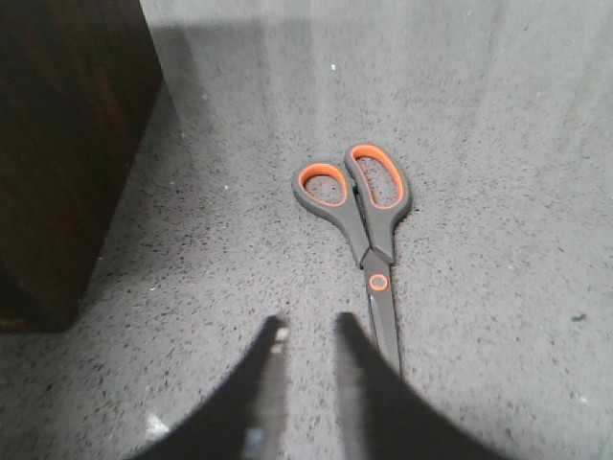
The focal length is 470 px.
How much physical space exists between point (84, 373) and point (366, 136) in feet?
0.834

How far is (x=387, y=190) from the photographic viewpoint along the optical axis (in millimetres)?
336

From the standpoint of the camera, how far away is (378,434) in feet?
0.213

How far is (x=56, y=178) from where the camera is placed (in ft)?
0.853

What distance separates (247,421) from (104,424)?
0.210 m

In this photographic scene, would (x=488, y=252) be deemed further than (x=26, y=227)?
Yes

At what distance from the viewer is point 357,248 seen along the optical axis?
29.4 cm

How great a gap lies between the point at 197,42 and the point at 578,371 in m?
0.432

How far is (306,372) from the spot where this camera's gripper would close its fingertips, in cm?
14.7

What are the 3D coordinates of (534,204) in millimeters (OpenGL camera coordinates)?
(153, 11, -322)

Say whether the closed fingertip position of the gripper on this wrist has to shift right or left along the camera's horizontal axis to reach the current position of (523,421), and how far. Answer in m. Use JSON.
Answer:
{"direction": "right", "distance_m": 0.105}

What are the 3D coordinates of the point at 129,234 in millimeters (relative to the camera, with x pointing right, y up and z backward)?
(-123, -10, -321)

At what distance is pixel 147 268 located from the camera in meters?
0.302

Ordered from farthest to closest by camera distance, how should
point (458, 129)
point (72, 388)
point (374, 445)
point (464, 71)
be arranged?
point (464, 71) → point (458, 129) → point (72, 388) → point (374, 445)

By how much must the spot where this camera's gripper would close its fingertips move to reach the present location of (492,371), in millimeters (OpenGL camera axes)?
(96, -48, -133)

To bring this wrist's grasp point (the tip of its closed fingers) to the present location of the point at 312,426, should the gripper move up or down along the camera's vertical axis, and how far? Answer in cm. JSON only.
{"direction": "down", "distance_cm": 7.2}

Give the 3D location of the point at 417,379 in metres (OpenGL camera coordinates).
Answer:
(0.057, -0.084, -0.250)

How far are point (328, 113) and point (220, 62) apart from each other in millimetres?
132

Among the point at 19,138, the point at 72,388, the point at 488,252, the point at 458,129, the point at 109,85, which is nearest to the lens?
the point at 19,138

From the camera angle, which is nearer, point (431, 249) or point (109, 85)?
point (431, 249)

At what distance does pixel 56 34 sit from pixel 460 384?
287 mm

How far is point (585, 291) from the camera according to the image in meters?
0.278

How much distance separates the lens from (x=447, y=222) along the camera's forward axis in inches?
12.42

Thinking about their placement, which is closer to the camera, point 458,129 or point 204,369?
point 204,369

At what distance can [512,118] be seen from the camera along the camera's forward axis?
0.380m

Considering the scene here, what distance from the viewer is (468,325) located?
0.268m

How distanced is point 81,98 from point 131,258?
103 mm
